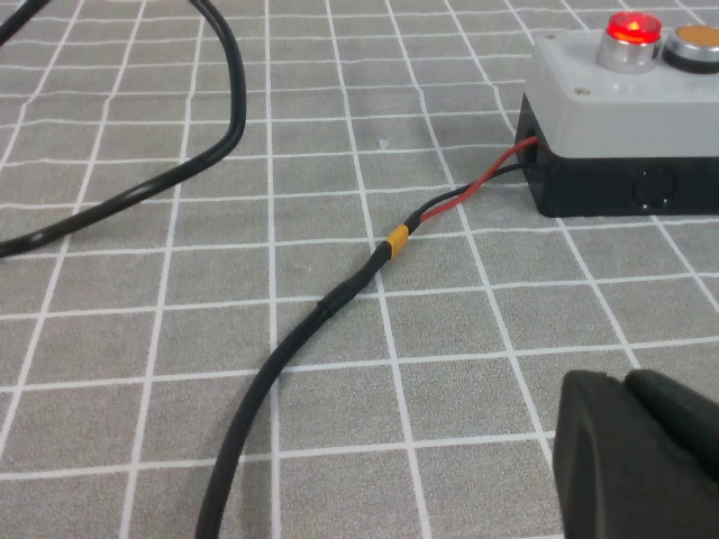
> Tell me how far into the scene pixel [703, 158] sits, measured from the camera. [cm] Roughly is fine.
33 cm
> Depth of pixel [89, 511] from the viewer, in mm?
231 mm
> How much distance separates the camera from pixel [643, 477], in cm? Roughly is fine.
8 cm
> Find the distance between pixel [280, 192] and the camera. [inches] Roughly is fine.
14 in
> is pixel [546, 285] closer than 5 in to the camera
no
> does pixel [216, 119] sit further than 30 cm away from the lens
yes
